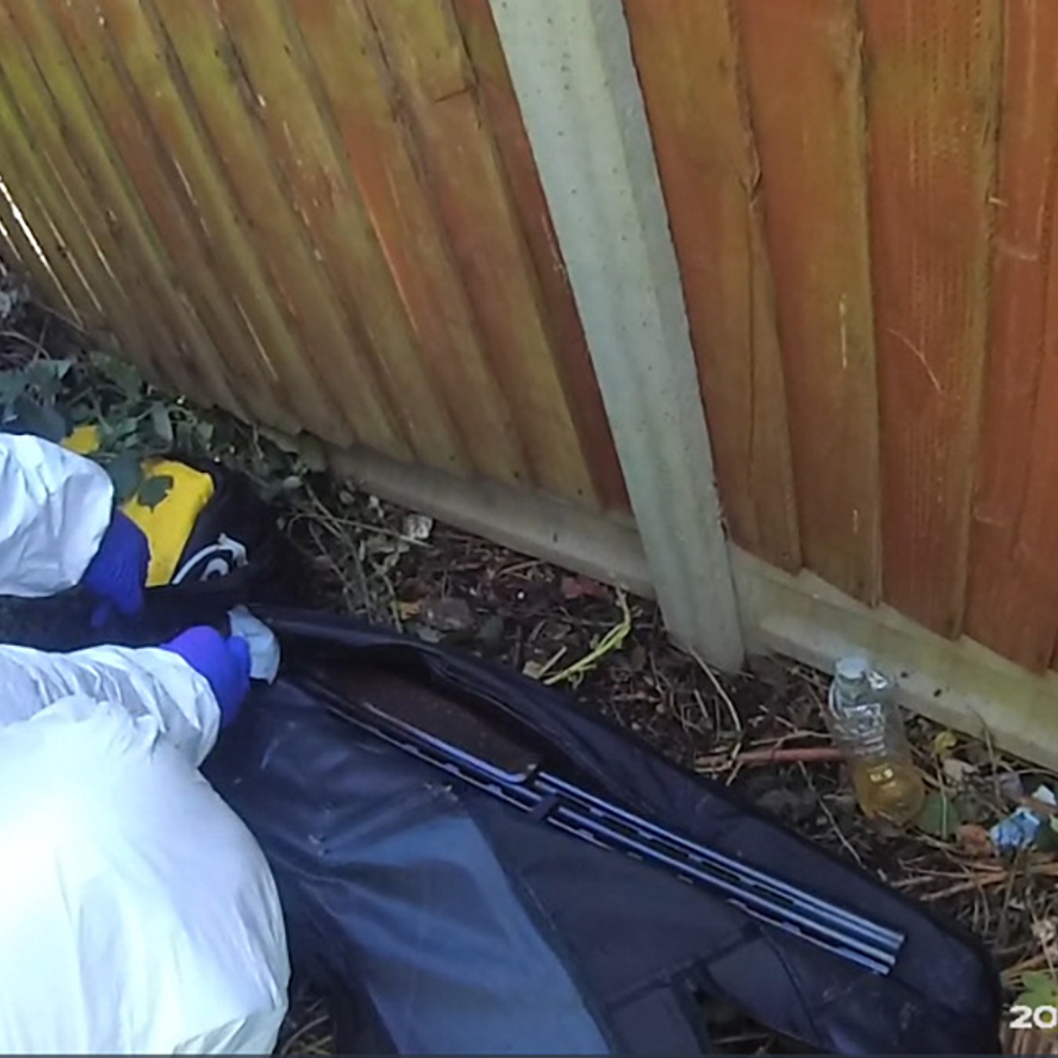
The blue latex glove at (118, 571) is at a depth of 2.77 m.
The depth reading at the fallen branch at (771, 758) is 2.81 m.
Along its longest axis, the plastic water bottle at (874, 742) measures 0.20 m.
